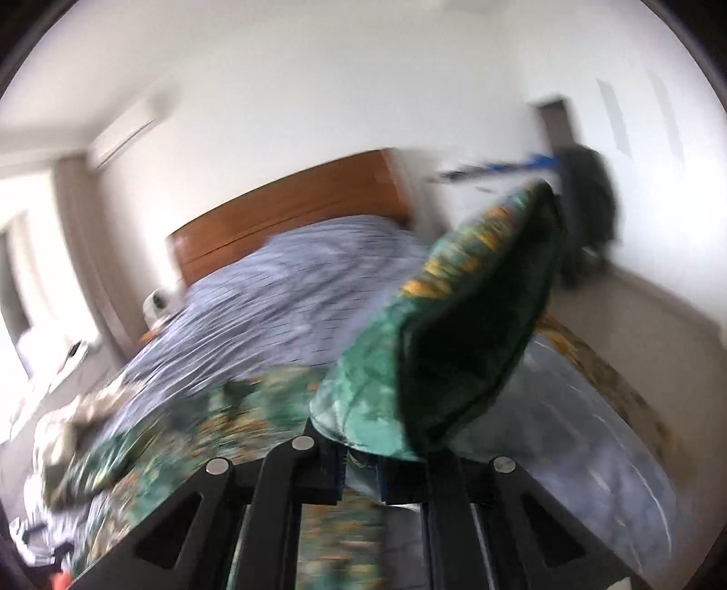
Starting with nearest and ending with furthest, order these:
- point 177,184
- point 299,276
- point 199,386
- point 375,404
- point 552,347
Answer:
point 375,404 → point 552,347 → point 199,386 → point 299,276 → point 177,184

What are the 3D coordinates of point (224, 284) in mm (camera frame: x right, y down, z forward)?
(-817, -179, 1547)

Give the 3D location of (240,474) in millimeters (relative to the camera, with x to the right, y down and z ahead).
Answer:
(-34, 46, 66)

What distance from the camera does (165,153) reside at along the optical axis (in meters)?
1.544

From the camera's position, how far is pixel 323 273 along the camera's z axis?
1.274 meters

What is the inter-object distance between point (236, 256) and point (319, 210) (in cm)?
65.7

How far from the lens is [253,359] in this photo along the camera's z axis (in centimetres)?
71.0

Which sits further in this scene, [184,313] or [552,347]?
[184,313]

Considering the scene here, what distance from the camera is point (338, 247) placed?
1442 millimetres

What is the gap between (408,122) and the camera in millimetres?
1607

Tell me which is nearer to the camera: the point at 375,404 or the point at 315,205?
the point at 375,404

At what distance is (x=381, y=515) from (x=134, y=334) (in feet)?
8.558

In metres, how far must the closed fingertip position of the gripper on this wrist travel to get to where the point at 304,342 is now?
0.589

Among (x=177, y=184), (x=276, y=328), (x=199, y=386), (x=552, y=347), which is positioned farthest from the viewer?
(x=177, y=184)

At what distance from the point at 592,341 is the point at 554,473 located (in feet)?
3.939

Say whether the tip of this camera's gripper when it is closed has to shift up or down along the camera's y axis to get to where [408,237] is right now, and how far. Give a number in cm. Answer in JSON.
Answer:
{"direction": "up", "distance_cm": 44.9}

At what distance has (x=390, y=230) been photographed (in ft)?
5.118

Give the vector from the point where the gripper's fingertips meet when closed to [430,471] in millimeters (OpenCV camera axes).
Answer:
(18, 5, -65)

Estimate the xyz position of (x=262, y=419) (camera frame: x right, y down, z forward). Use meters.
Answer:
(-0.167, 0.182, 0.438)

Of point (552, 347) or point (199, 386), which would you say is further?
point (199, 386)

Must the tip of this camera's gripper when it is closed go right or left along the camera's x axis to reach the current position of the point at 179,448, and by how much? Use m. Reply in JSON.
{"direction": "left", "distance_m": 0.345}

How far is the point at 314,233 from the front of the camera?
1.539 meters

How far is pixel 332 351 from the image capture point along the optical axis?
620 mm

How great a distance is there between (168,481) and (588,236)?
2.094 metres

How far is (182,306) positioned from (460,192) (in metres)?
2.293

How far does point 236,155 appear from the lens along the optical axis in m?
1.633

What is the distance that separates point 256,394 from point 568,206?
1.710 m
